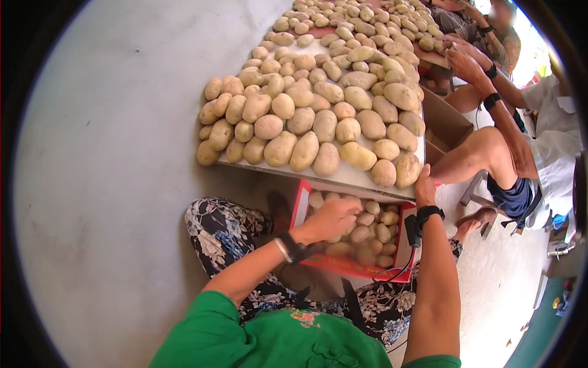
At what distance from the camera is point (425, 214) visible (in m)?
0.30

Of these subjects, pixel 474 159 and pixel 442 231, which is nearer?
pixel 442 231

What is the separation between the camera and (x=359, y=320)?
37.0cm

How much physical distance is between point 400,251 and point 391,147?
15.50 inches

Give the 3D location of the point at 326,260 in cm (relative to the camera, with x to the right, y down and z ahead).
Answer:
(8.3, 20.1, 56.8)

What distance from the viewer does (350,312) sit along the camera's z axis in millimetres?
406

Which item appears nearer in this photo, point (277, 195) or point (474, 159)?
point (474, 159)

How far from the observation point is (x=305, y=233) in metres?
0.33

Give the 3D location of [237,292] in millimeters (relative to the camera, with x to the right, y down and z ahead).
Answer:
(-105, 161, 276)

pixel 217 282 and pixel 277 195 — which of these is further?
pixel 277 195

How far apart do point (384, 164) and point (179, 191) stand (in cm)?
50.3

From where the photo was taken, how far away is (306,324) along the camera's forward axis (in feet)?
0.80

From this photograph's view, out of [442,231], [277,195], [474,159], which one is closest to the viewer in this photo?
[442,231]

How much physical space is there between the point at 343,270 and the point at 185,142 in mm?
573

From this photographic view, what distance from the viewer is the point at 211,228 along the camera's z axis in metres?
0.41

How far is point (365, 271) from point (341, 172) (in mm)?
325

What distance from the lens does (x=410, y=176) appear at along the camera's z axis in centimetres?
34.3

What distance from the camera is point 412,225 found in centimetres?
34.3

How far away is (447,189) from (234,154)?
0.92 meters

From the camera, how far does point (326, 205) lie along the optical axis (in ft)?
1.15

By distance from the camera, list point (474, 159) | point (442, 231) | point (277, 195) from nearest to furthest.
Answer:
1. point (442, 231)
2. point (474, 159)
3. point (277, 195)

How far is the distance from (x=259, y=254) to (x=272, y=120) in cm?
28.0

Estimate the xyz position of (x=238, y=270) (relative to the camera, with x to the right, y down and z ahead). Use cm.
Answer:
(-10.2, 12.0, 28.1)
